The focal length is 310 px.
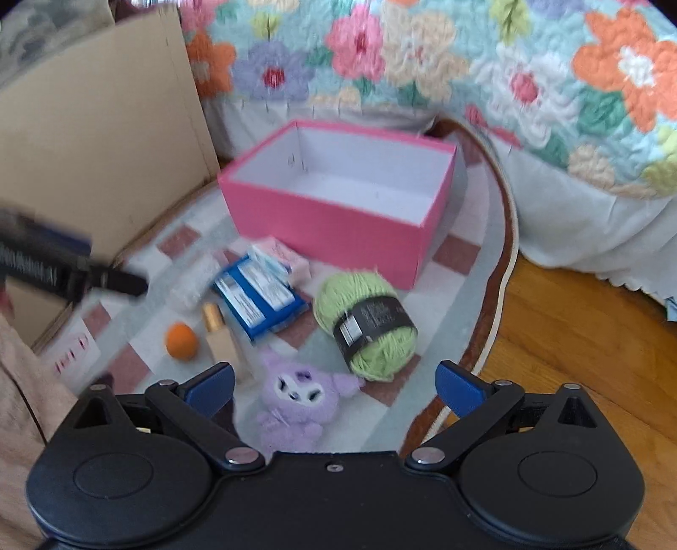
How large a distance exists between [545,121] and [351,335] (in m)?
0.333

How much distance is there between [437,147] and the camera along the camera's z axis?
409 mm

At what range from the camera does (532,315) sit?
35.3 cm

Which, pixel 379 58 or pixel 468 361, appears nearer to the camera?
pixel 468 361

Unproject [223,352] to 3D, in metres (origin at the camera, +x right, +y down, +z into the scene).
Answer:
(-0.119, 0.062, 0.313)

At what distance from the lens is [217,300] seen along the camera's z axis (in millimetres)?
394

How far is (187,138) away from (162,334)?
1.230 feet

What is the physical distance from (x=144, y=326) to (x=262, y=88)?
0.474 metres

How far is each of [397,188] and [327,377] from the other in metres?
0.352

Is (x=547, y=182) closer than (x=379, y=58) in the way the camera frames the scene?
Yes

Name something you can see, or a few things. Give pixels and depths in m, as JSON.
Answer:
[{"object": "purple plush toy", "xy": [298, 402], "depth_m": 0.271}, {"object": "open pink box", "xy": [339, 220], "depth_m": 0.342}, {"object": "quilt", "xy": [423, 55], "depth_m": 0.330}, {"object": "wooden parquet floor", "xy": [593, 351], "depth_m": 0.310}]

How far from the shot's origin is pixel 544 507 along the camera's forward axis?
35 millimetres

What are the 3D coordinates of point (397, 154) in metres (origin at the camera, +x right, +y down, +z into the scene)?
(0.095, -0.217, 0.451)

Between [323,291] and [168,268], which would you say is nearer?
[323,291]

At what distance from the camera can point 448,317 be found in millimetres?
357

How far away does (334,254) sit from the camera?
395 mm

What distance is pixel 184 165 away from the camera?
1.714 feet

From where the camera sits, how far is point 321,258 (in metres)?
0.415
